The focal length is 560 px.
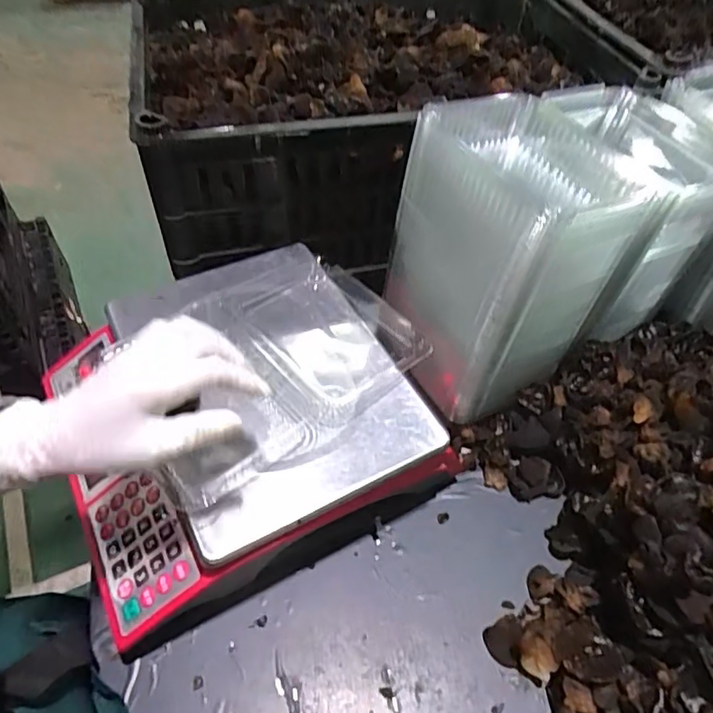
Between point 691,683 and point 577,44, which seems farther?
point 577,44

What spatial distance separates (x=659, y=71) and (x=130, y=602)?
715 millimetres

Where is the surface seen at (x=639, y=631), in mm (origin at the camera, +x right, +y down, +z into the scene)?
(221, 215, 437)

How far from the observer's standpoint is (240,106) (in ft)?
1.825

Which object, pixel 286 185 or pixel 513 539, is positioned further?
pixel 286 185

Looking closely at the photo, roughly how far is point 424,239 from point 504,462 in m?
0.237

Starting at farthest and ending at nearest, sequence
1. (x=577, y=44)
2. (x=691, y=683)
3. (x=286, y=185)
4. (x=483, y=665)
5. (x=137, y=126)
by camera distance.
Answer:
1. (x=577, y=44)
2. (x=286, y=185)
3. (x=137, y=126)
4. (x=483, y=665)
5. (x=691, y=683)

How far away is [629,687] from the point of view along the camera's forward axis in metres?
0.411

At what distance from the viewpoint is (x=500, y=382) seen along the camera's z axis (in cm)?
54.6

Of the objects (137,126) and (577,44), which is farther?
(577,44)

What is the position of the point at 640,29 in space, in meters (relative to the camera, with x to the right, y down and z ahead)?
(0.366, -0.422, 0.721)

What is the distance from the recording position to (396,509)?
547mm

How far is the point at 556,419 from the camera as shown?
0.547 meters

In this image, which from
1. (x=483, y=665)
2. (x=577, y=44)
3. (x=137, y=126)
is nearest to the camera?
(x=483, y=665)

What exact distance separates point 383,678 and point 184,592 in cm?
17.6

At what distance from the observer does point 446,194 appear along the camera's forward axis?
52.9 centimetres

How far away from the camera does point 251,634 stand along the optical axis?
1.553 feet

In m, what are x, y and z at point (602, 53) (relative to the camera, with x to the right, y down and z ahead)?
(0.308, -0.379, 0.701)

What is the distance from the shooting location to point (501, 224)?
56.4cm

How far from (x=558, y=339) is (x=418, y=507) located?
0.693ft

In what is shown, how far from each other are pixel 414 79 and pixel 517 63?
158 millimetres

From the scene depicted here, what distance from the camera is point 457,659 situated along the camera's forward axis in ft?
1.528

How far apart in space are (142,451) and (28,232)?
31.24 inches
